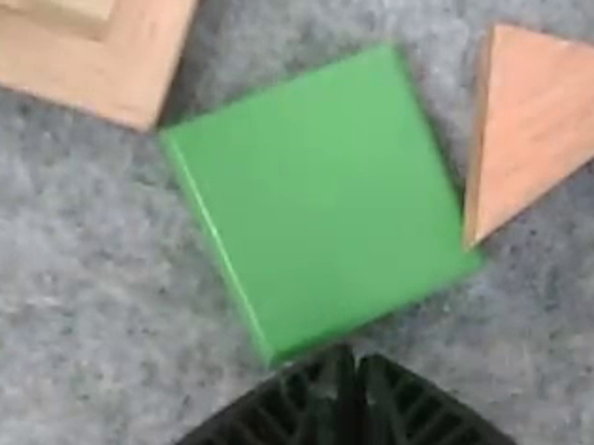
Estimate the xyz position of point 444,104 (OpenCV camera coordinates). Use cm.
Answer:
(2.3, -1.8, 13.1)

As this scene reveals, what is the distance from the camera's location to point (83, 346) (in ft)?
0.415

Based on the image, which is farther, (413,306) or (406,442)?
(413,306)

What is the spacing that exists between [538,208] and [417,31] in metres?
0.033

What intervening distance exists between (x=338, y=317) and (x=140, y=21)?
0.048m

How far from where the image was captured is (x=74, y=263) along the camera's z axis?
12.6 centimetres

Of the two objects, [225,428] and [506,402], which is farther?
[506,402]

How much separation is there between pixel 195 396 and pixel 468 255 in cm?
4.5

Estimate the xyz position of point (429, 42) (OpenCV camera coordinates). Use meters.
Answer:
(0.020, -0.028, 0.130)

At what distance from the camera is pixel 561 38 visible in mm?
123

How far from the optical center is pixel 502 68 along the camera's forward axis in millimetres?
122

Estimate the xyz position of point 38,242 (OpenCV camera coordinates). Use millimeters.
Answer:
(-36, 3, 126)

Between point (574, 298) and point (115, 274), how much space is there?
7.0 cm

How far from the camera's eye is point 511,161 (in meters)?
0.122

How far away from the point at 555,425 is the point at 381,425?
1.44 inches

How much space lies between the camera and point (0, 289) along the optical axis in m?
0.126

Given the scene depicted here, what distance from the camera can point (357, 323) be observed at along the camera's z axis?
4.80 inches

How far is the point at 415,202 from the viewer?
0.398 ft

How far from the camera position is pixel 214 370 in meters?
0.128

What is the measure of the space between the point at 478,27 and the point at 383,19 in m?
0.015

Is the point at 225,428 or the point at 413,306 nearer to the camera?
the point at 225,428
